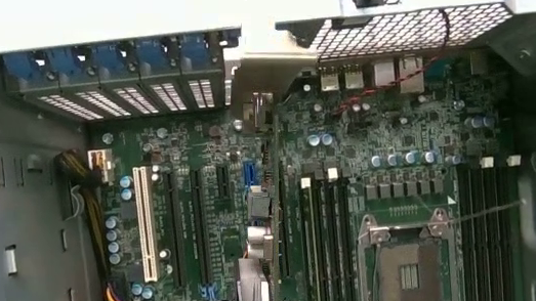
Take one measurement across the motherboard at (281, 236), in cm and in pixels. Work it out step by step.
Real size ≈ 31.6 cm
Opposite edges: (109, 243), (518, 227)
Size in pixels = √((518 − 109)² + (243 − 227)²) = 409 px
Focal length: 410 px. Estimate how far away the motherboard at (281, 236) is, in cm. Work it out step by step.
Distance = focal length × real size ÷ size in pixels = 410 × 31.6 ÷ 409 = 31.7 cm
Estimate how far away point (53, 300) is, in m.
0.232
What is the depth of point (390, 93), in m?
0.305
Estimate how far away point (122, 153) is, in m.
0.307
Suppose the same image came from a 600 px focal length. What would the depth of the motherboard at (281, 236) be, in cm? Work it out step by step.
Distance = focal length × real size ÷ size in pixels = 600 × 31.6 ÷ 409 = 46.4 cm
